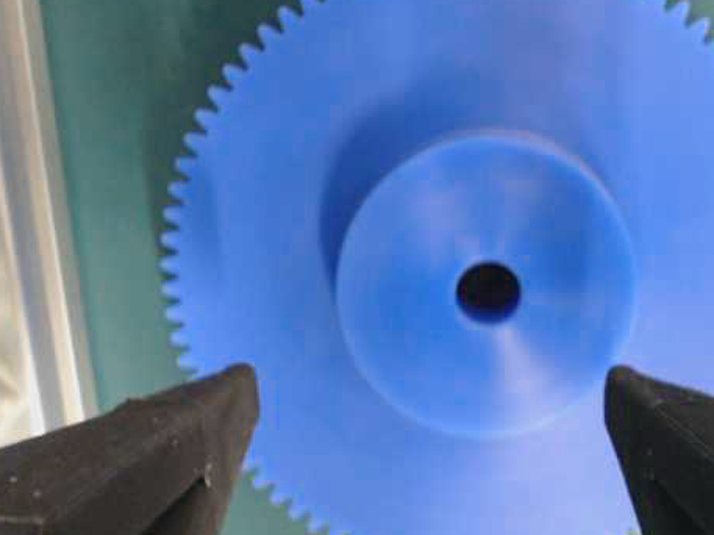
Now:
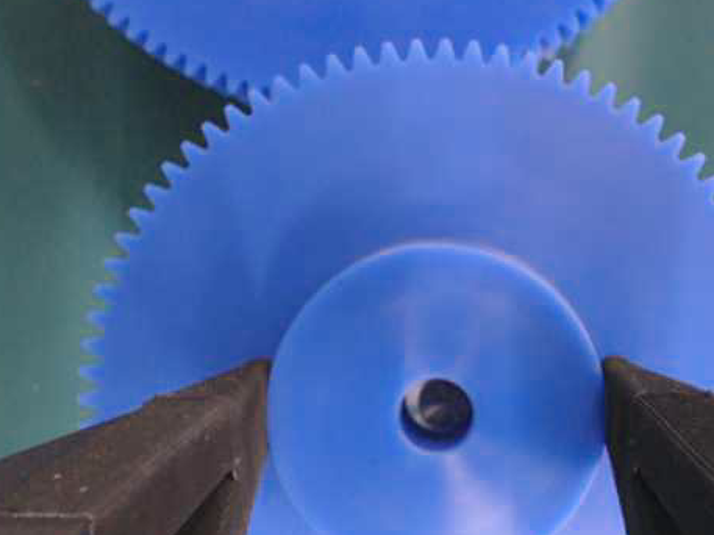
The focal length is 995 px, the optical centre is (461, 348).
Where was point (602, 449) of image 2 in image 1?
moved
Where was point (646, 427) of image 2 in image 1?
on the gripper
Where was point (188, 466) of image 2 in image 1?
on the gripper
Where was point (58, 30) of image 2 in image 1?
out of view
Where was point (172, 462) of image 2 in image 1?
on the gripper
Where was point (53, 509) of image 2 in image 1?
on the gripper
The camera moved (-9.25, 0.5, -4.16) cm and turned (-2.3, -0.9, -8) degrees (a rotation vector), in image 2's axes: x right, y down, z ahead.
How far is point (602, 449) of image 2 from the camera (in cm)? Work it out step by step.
Match in image 1: it moved, so can't triangulate
Estimated depth ~ 15.7 cm
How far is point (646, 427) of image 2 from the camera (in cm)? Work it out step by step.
Match in image 1: it moves with the camera, so can't triangulate
Estimated depth ~ 13.7 cm
